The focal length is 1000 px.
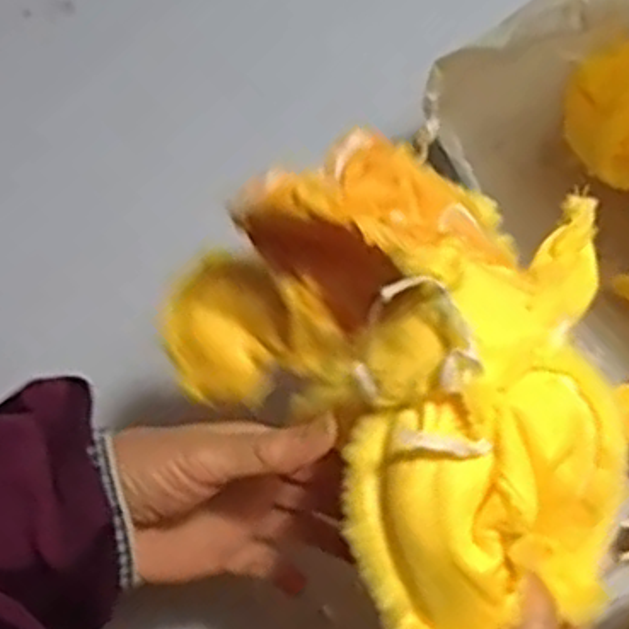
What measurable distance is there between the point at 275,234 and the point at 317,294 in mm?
33

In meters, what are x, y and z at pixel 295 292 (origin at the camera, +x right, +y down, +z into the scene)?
(-0.008, -0.009, 0.417)

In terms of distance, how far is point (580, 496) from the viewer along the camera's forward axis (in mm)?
379

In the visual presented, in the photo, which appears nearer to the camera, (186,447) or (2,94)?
(186,447)

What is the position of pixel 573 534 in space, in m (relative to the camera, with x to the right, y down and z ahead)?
(0.102, 0.087, 0.384)

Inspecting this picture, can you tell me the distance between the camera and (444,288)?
14.21 inches

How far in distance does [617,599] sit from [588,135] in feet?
0.983

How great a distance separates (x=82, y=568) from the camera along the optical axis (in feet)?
1.356

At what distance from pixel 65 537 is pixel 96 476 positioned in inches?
1.07

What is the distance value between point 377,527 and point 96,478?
0.121 m

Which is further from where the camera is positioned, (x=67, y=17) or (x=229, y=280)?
(x=67, y=17)

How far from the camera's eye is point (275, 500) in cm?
47.6

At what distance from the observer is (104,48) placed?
812 mm

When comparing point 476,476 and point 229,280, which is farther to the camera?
point 229,280

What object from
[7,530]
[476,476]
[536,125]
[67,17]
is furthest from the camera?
[67,17]

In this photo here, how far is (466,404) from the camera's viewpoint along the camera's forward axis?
0.352 m

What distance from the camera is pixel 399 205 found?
0.391 meters

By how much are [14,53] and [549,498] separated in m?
0.581

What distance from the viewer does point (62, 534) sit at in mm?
406

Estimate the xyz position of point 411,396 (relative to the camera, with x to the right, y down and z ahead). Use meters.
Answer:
(0.036, 0.031, 0.369)

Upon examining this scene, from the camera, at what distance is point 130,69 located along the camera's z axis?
827mm

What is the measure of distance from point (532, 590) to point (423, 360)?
0.097 meters

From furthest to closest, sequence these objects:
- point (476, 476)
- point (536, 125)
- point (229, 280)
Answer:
point (536, 125)
point (229, 280)
point (476, 476)
